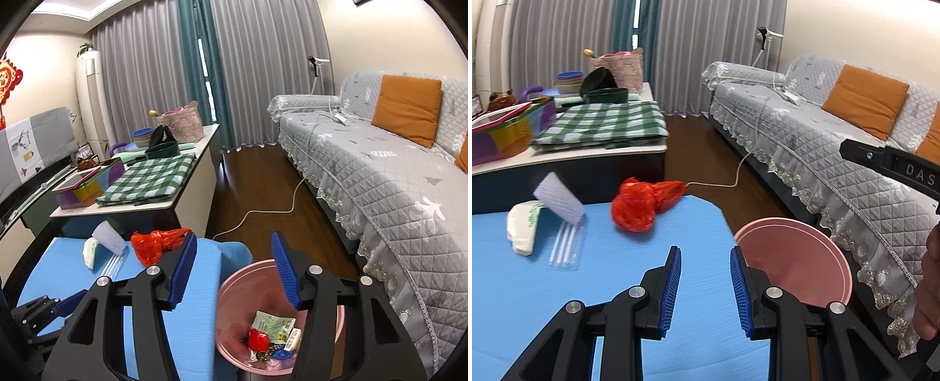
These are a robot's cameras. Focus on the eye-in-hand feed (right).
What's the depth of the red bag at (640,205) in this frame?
It's 29.0 cm away.
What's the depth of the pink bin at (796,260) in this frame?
It's 45.5 cm away.
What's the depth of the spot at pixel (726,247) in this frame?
It's 31.6 cm away.
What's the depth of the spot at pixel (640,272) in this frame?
It's 26.2 cm away.
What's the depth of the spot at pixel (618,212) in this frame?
It's 29.3 cm away.
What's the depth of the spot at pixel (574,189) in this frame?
It's 33.0 cm away.
